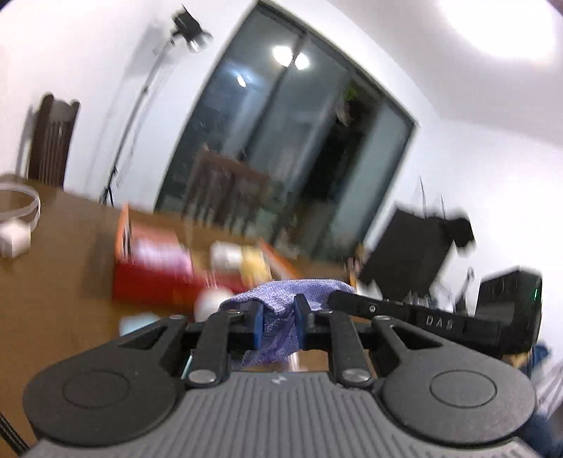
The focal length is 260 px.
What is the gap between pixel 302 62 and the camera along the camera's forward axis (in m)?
1.996

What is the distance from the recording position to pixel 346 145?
2.593m

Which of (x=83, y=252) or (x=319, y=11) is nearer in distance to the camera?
(x=83, y=252)

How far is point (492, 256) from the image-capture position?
200.0 cm

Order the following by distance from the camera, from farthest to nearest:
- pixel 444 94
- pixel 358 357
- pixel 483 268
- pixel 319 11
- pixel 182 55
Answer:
pixel 444 94, pixel 483 268, pixel 319 11, pixel 182 55, pixel 358 357

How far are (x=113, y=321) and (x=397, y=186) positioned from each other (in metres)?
3.164

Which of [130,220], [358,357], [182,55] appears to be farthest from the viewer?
[182,55]

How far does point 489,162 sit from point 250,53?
2.688 metres

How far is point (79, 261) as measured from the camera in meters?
0.320

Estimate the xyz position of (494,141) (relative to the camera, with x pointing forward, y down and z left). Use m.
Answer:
(2.094, -1.055, -2.421)

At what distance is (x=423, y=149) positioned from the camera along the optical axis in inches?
112.91

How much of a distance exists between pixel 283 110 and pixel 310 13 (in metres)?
1.009

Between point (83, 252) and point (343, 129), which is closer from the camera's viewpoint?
point (83, 252)

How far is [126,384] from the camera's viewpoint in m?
0.049

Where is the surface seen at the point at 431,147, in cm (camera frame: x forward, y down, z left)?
(282.1, -111.8, -193.5)

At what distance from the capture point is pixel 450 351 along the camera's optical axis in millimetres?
62

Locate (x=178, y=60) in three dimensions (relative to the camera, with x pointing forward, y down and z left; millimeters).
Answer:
(1495, -1272, 743)

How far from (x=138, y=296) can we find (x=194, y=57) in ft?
6.254

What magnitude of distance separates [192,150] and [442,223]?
73.52 inches

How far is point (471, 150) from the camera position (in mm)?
2345

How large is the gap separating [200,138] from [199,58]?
2.160ft

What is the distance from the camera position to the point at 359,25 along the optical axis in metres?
1.888

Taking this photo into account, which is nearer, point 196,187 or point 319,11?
point 196,187
